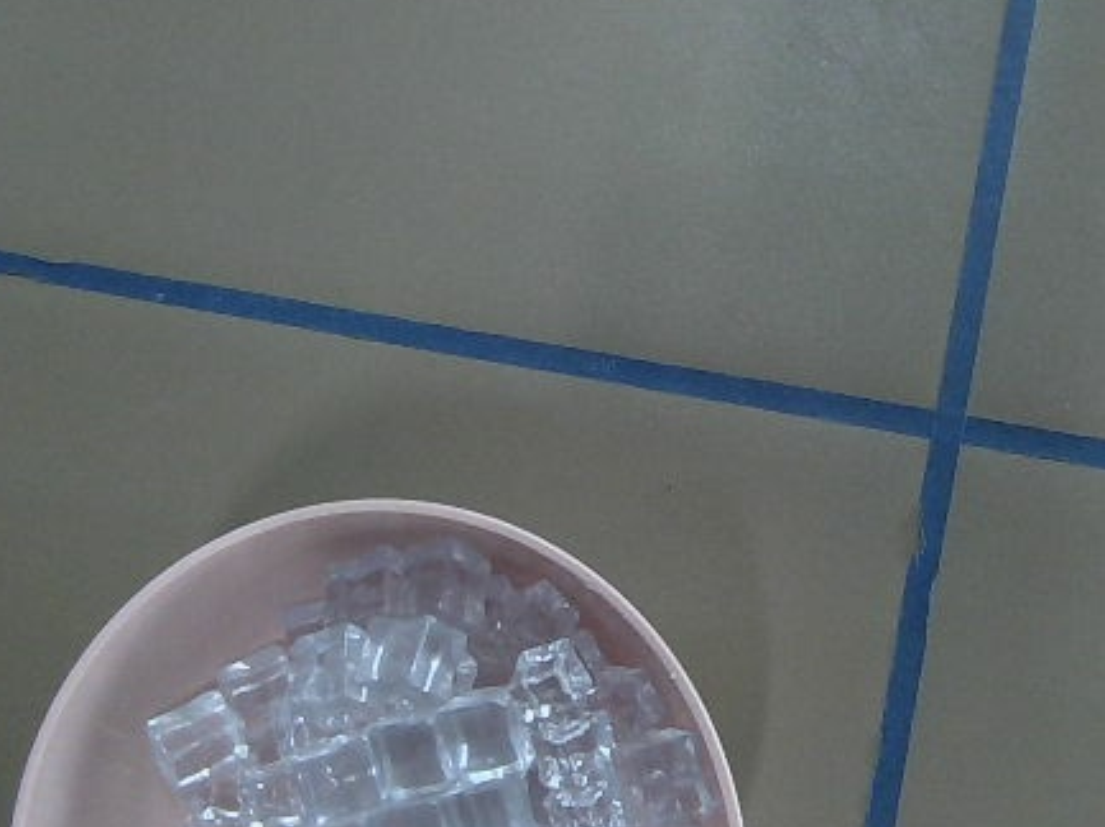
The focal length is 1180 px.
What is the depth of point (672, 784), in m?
0.340
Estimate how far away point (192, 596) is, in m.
0.340
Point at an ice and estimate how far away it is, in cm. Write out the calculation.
Location: (481, 731)
Edge pixels: (441, 750), (521, 723)
Apparent span = sqrt((521 - 441)**2 + (750 - 723)**2) = 84 px
True span ~ 2.5 cm
Depth = focal length * true span / apparent span = 1180 * 2.5 / 84 = 35.1 cm
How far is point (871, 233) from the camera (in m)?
0.414
